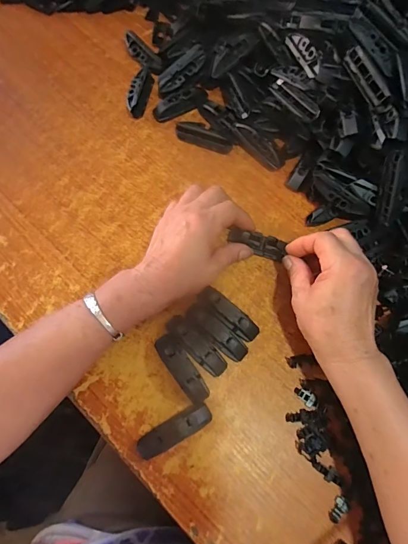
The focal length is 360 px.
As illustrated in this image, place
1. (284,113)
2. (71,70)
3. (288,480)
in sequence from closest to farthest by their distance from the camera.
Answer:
(288,480), (284,113), (71,70)

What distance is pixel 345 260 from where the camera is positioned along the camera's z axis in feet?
0.99

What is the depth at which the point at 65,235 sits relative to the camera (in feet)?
1.34

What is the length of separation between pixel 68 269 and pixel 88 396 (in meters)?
0.14

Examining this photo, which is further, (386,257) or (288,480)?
(386,257)

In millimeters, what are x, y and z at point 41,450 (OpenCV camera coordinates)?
(-370, 406, 825)

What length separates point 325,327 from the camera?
30.1 centimetres

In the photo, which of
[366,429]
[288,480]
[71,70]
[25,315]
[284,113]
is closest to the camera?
[366,429]

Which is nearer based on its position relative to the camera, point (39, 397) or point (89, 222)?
point (39, 397)

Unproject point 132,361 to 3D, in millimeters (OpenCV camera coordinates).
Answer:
(-72, 91, 369)

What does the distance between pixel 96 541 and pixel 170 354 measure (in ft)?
0.67

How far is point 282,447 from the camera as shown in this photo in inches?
13.68

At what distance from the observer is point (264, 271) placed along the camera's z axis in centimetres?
40.2

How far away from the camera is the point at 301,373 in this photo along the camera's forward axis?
1.205ft

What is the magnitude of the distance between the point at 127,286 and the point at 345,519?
0.29 meters

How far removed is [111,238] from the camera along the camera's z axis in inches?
16.10

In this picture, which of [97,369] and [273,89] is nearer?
[97,369]

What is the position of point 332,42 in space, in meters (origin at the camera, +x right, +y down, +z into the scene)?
(0.141, -0.252, 0.398)

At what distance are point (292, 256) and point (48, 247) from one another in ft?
0.87

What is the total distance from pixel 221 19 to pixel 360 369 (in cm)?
44.5

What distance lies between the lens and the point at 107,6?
506mm

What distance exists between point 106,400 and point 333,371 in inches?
8.47

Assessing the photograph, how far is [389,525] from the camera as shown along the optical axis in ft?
0.86
